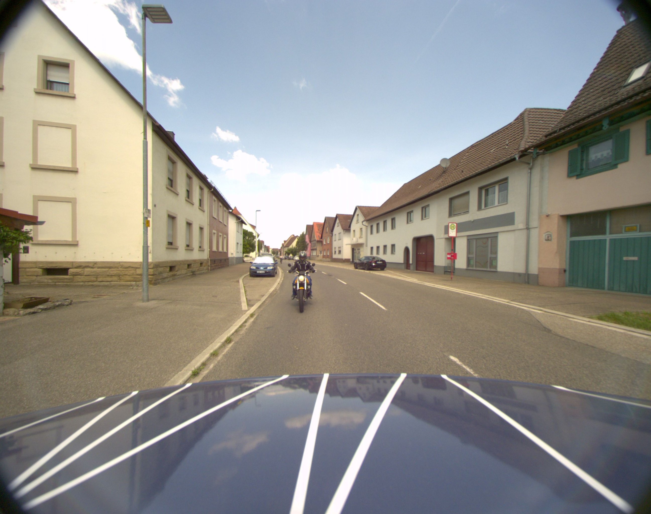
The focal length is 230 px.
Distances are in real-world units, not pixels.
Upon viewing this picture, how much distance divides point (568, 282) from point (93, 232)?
1933 centimetres

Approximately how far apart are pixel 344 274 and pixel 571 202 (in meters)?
12.6

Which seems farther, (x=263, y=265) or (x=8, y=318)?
(x=263, y=265)

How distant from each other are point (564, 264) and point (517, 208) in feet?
10.2

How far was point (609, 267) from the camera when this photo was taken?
26.5 ft

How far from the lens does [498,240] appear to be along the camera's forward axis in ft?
39.9

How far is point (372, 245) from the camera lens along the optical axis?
2937 centimetres

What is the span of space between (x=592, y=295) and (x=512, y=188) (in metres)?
5.66

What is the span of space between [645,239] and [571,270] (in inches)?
86.6

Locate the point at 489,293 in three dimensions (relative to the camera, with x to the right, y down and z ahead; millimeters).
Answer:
(6266, 1293, 8797)

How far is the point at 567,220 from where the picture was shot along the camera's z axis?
930cm

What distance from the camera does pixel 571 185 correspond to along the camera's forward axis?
892 centimetres

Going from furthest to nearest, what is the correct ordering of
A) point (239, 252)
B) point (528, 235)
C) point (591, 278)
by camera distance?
point (239, 252)
point (528, 235)
point (591, 278)

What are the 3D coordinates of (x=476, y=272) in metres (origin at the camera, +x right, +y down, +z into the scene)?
(8.77, 0.78, 13.37)

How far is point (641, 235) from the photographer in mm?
7347

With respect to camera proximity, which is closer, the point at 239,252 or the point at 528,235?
the point at 528,235

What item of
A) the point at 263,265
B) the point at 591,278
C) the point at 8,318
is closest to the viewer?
the point at 8,318

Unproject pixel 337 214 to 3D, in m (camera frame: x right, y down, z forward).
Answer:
(2.09, -8.89, 45.35)

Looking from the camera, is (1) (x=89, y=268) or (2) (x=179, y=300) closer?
(2) (x=179, y=300)

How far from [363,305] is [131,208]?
10230 mm

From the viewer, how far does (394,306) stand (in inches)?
280

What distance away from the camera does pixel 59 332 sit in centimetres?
453

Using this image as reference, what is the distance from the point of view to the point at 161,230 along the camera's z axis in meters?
10.7
